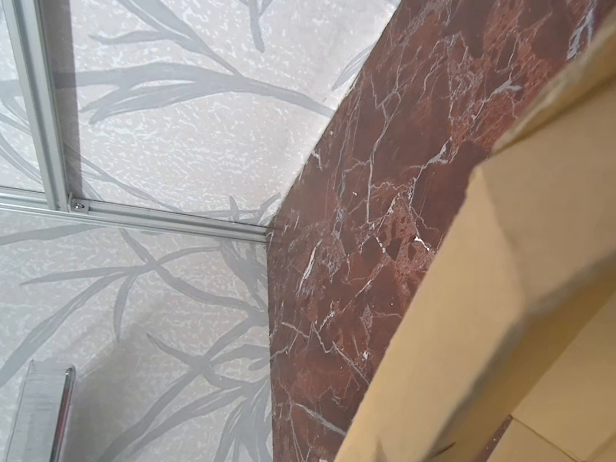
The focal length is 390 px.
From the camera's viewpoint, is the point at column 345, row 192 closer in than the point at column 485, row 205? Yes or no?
no
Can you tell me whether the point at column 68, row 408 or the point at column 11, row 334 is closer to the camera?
the point at column 68, row 408
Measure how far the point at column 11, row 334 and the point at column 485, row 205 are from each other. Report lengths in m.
0.877 m
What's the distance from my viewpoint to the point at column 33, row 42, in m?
0.533 m
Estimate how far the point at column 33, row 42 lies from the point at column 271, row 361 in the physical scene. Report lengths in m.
0.566 m
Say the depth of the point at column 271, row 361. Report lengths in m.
0.774 m
